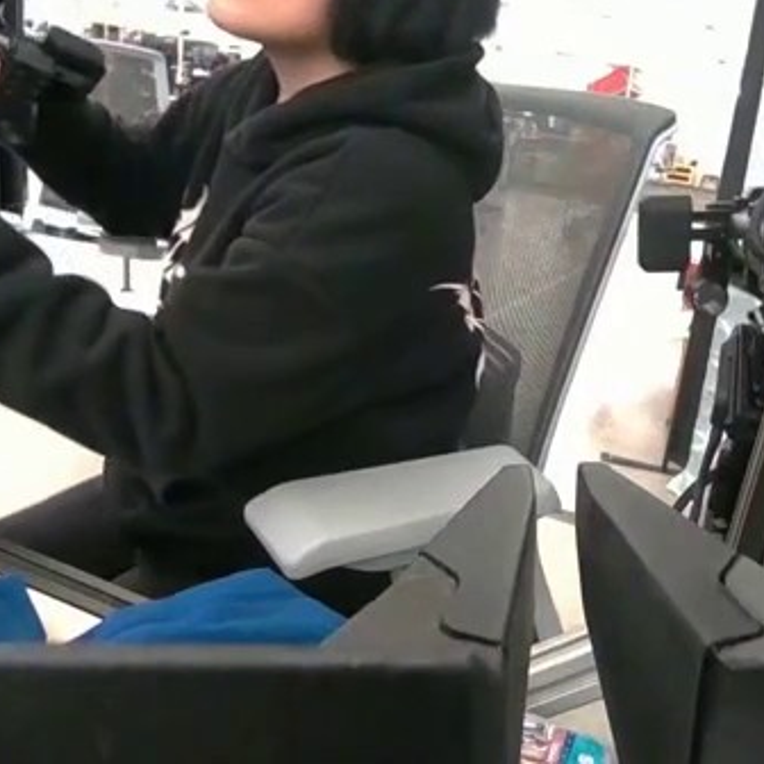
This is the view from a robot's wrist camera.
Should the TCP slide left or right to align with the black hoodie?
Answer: left
